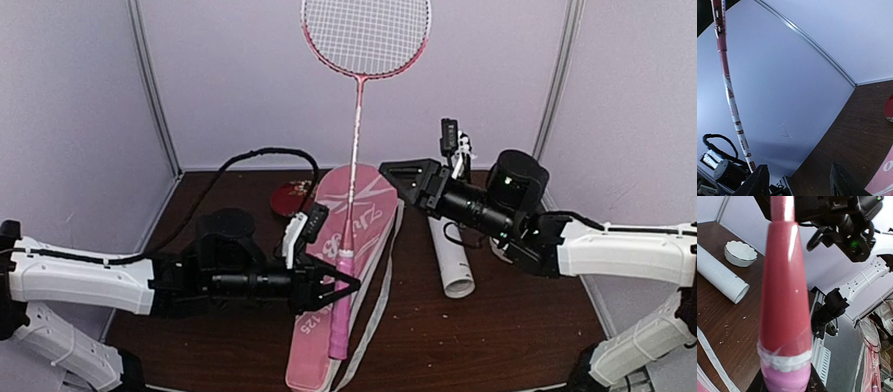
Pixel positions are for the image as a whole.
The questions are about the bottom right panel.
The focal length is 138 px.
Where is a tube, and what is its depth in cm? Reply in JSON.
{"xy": [704, 264], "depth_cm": 33.7}
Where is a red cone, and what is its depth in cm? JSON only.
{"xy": [784, 298], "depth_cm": 4.6}
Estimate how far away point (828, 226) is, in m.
0.155
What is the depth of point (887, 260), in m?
0.350
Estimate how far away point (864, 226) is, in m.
0.187
